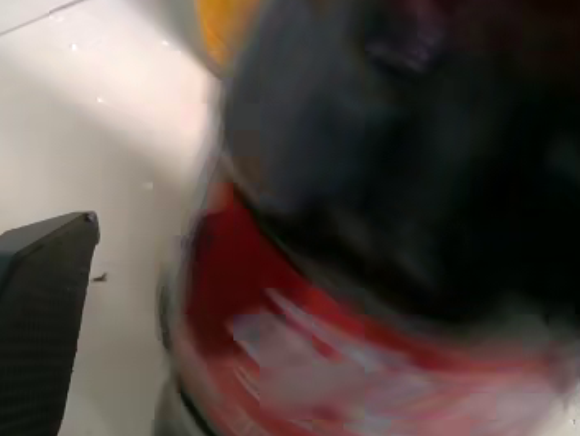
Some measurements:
What's the depth of the spot at pixel column 33, row 382 in this frame? A rough figure will do. 3 inches.
What's the camera depth reading for the spot at pixel column 230, row 413? A rough figure will do. 3 inches.
Is the spot at pixel column 41, row 290 more distant from the camera than 4.8 inches? Yes or no? No.
Tell me the distance between the camera and the spot at pixel column 30, row 408. A rough figure will do. 3 inches.
how far apart the spot at pixel column 112, row 119 and the spot at pixel column 33, row 382
A rough figure will do. 6 inches.
